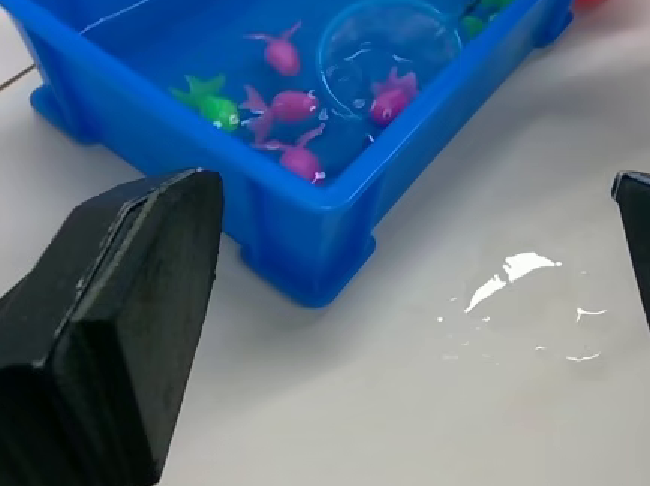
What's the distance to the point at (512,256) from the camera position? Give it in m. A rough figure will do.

0.28 metres

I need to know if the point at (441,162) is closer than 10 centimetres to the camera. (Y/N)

N

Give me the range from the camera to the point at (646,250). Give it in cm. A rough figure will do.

9 centimetres

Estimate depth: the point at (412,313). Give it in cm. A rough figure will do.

26 centimetres

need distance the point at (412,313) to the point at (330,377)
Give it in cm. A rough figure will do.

5 centimetres

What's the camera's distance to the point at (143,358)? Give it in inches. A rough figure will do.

3 inches

